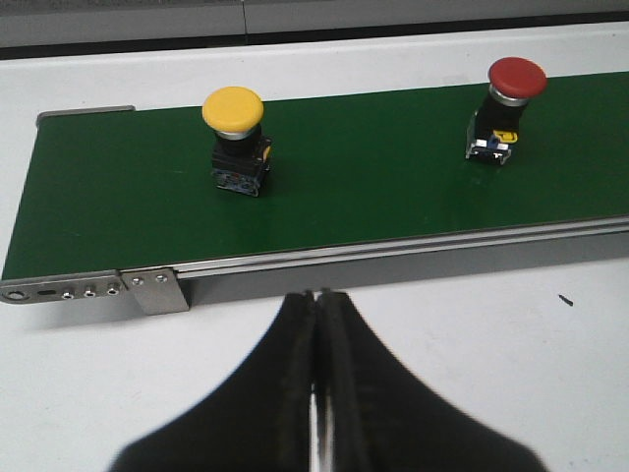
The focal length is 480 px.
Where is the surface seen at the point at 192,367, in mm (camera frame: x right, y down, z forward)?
(-90, 112, 354)

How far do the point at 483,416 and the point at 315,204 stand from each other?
0.622 ft

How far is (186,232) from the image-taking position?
336mm

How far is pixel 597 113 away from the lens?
40.8cm

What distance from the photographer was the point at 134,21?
0.528 meters

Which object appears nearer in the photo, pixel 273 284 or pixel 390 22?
pixel 273 284

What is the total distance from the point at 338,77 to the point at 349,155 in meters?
0.189

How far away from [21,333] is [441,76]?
469mm

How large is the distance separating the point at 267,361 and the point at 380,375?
20mm

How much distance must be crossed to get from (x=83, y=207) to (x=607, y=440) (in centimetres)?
40.0

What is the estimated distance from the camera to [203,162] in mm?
372

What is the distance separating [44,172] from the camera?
36.3 centimetres

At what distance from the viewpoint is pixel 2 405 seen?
1.098ft

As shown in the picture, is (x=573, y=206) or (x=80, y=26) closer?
(x=573, y=206)

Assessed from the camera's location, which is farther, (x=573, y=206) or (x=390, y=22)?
(x=390, y=22)

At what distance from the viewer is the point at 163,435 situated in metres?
0.061

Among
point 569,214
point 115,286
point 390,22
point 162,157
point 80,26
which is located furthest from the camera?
point 390,22

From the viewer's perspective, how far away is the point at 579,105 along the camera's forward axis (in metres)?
0.413

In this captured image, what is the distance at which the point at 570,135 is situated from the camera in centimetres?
39.3

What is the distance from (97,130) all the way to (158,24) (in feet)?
0.668

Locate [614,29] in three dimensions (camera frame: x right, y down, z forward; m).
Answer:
(0.367, -0.225, 0.594)

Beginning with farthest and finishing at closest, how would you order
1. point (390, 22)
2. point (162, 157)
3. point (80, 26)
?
point (390, 22) → point (80, 26) → point (162, 157)

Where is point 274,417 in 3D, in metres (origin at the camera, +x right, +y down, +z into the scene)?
(-0.006, 0.028, 0.066)
